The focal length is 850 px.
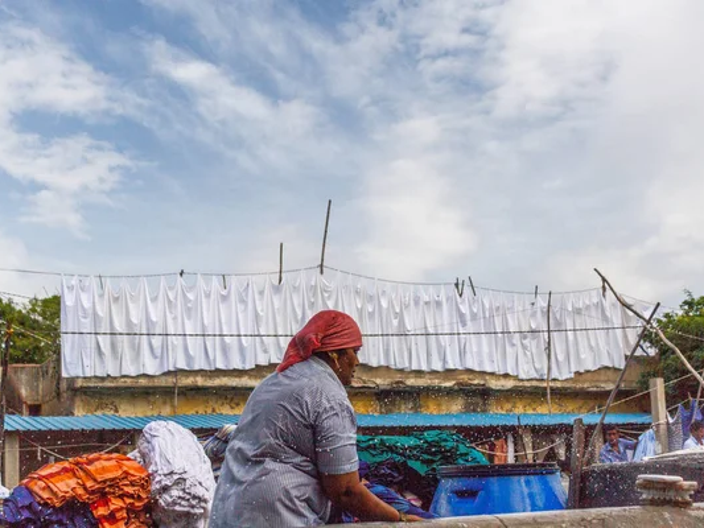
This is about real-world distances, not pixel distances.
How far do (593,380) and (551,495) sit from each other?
851 inches

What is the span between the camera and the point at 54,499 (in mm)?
5594

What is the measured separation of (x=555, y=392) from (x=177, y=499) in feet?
64.5

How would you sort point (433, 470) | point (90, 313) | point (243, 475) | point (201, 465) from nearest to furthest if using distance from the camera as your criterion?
1. point (243, 475)
2. point (433, 470)
3. point (201, 465)
4. point (90, 313)

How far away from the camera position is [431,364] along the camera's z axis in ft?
74.7

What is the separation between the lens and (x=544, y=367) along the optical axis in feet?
78.6

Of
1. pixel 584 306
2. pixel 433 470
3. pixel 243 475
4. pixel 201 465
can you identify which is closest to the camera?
pixel 243 475

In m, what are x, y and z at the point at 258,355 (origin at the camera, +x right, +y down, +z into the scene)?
(-2.36, 2.31, 21.40)

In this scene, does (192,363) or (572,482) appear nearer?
(572,482)

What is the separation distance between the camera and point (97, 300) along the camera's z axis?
20.2 m

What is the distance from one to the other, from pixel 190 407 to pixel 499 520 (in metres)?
19.1

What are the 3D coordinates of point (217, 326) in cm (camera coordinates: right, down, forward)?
(-335, 156, 2117)

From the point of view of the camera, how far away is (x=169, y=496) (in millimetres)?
5946

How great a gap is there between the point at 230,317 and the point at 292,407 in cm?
1876

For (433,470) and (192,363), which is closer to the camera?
(433,470)

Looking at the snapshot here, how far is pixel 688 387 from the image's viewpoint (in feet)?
74.9

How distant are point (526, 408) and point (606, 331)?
129 inches

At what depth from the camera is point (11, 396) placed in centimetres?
2229

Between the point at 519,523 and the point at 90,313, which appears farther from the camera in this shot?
the point at 90,313

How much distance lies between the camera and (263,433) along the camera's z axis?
283cm

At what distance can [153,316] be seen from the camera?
2062 centimetres

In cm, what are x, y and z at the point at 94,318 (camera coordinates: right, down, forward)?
(-607, 129, 2013)

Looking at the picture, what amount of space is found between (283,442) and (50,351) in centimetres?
2782
